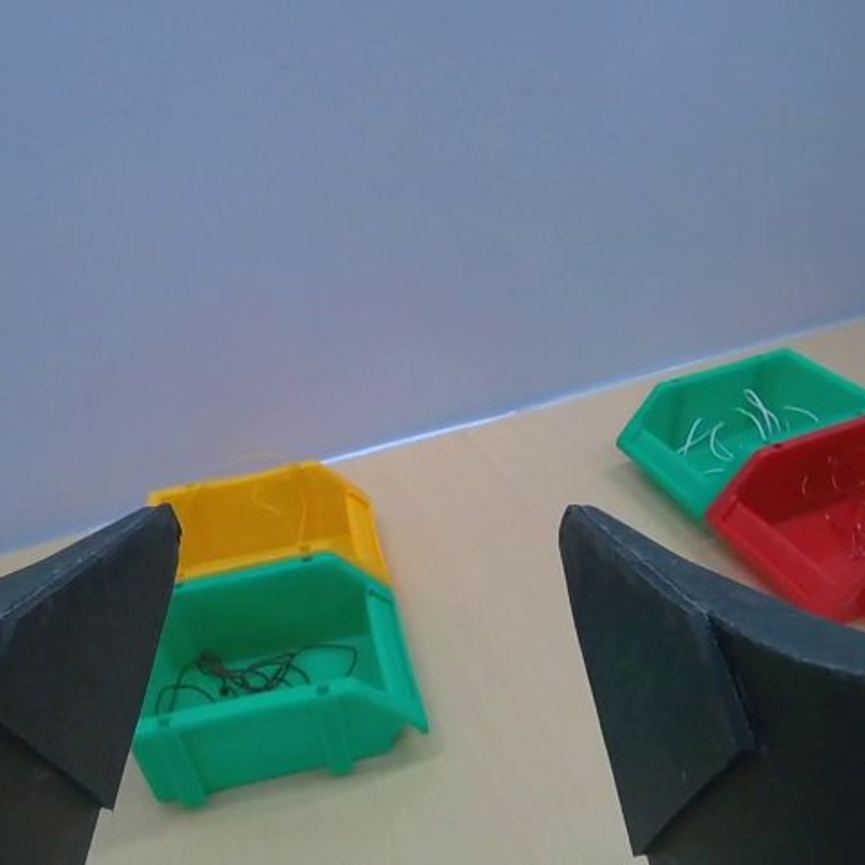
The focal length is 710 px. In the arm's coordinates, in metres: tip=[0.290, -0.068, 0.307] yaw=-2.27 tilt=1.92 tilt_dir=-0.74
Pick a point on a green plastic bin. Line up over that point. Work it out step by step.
Green plastic bin: at (208, 734)
Where the gripper would land: below the picture
Gap right in the picture ≈ -0.127 m
Gap up in the picture ≈ 0.130 m
Picture right, in the arm's axes = (cos(yaw), sin(yaw)) = (cos(-2.27), sin(-2.27)) = (-0.644, -0.765)
Picture up, in the arm's axes = (-sin(yaw), cos(yaw)) = (0.765, -0.644)
Move = gap right * picture right + gap up * picture up = -0.127 * (-0.644, -0.765) + 0.130 * (0.765, -0.644) = (0.181, 0.013) m
New position = tip + move = (0.290, -0.068) + (0.181, 0.013) = (0.471, -0.055) m
Distance to move = sqrt(0.181^2 + 0.013^2) = 0.181 m
Lined up already (within 0.02 m)? 0.181 >= 0.02, so no
